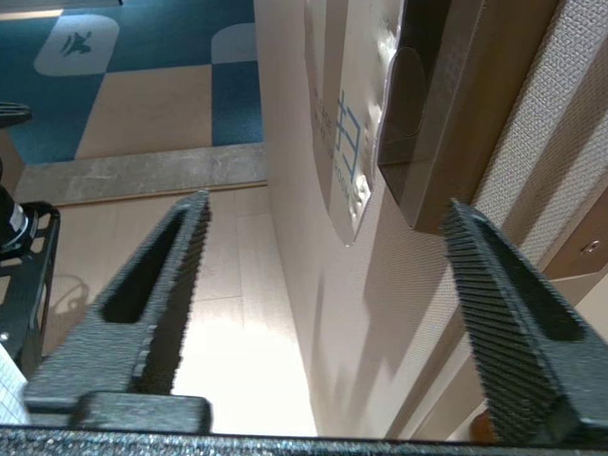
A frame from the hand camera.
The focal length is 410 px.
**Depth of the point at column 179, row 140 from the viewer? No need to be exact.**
169 cm

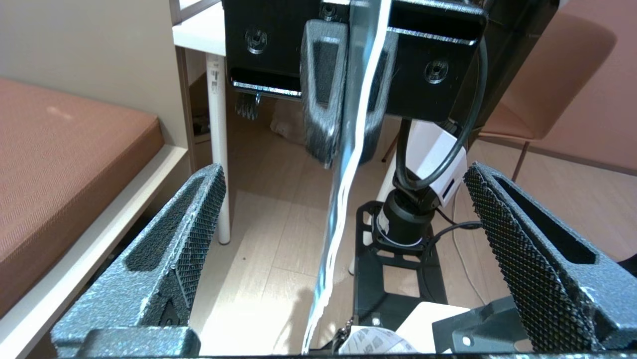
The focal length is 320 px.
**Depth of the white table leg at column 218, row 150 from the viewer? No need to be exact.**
86 cm

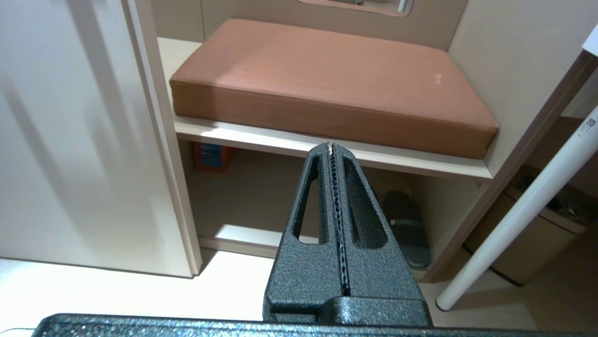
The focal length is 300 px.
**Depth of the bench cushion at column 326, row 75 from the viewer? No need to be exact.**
68 cm

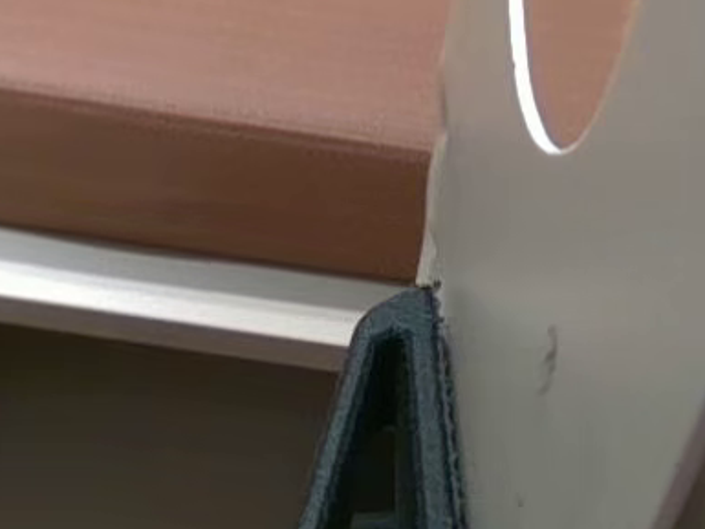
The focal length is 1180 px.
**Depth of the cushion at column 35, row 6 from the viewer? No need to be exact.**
66 cm

